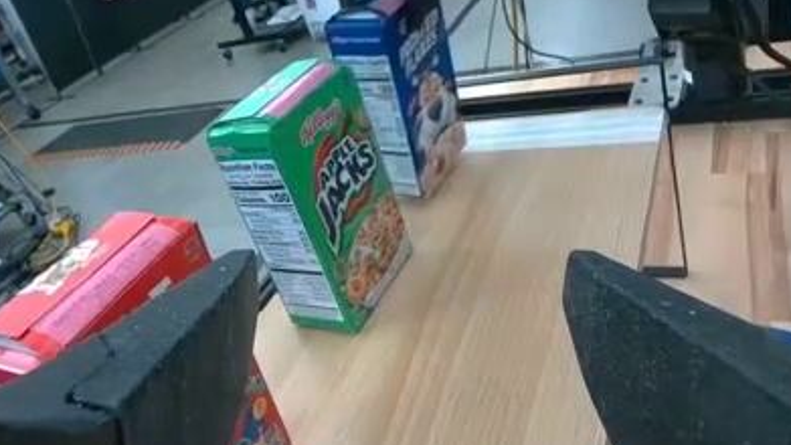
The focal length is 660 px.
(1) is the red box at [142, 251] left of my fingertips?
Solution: yes
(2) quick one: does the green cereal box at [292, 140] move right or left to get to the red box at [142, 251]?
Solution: left
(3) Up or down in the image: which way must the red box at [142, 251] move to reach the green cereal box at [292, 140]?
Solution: up
